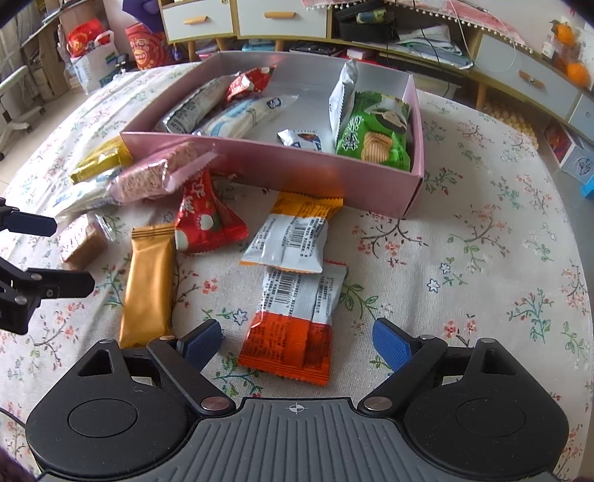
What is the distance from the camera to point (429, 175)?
207 millimetres

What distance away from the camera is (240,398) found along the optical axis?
0.413 feet

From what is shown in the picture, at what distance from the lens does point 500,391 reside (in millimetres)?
51

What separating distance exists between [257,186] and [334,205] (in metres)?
0.060

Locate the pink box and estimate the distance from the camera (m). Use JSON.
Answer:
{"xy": [297, 167], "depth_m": 0.171}

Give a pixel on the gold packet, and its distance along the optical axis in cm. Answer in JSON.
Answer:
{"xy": [150, 285], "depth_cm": 14.9}

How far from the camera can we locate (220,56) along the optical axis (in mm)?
265

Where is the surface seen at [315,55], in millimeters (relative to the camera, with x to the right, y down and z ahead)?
(19, -223, 248)

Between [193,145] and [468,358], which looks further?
[193,145]

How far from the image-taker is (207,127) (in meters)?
0.205

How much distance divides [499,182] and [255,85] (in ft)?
0.855

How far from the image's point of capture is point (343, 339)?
0.143 meters

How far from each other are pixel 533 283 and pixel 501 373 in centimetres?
14.7

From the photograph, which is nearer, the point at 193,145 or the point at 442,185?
the point at 193,145

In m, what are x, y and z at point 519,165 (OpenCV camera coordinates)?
(0.247, -0.102, 0.226)

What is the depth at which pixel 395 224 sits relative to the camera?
0.183 meters

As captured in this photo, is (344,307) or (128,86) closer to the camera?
(344,307)

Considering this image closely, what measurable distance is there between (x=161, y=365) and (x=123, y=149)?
0.692ft

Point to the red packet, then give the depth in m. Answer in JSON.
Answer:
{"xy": [204, 222], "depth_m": 0.163}

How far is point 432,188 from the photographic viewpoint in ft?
0.656
